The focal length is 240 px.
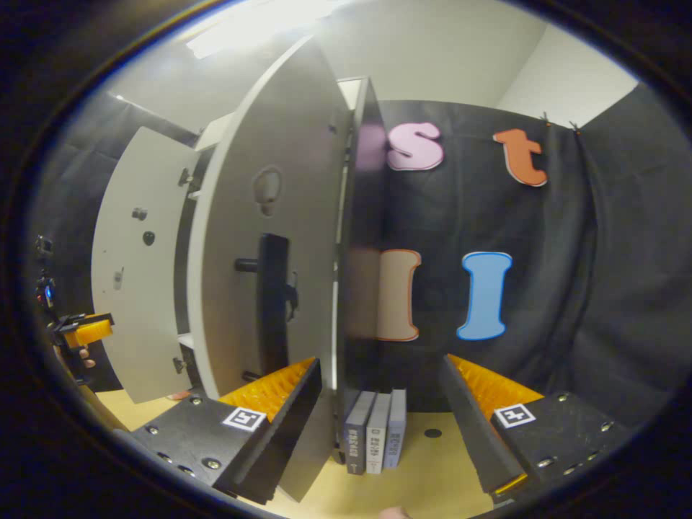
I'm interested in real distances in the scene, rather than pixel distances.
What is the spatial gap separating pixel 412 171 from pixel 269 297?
2.278ft

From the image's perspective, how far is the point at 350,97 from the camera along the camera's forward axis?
0.39 meters

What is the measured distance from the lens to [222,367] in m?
0.13

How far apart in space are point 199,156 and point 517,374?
4.309 feet

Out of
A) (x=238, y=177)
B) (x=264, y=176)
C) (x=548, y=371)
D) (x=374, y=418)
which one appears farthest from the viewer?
(x=548, y=371)

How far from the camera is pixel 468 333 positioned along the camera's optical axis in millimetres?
604

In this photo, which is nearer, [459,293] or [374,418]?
[374,418]

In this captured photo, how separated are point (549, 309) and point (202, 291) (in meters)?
0.85

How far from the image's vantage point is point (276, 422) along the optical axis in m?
0.07

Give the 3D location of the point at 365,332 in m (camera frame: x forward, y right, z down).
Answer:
(0.499, 0.042, 0.188)

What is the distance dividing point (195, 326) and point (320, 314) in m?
0.21

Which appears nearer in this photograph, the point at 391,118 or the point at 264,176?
the point at 264,176

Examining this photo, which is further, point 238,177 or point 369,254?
point 369,254

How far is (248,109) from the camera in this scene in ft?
0.44

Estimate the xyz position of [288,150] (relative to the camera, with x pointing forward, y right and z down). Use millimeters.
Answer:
(208, -62, -126)

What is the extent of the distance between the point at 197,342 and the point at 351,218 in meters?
0.30

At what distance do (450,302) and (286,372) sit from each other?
0.62m

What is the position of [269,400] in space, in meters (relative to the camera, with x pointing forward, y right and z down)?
(0.087, -0.040, 0.075)

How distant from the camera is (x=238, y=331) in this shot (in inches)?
6.01

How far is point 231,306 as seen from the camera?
0.15 meters

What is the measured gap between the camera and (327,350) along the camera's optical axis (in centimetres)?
33.5

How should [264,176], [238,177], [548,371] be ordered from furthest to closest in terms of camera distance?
[548,371] > [264,176] > [238,177]

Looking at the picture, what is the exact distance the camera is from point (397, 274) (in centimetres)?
67.2
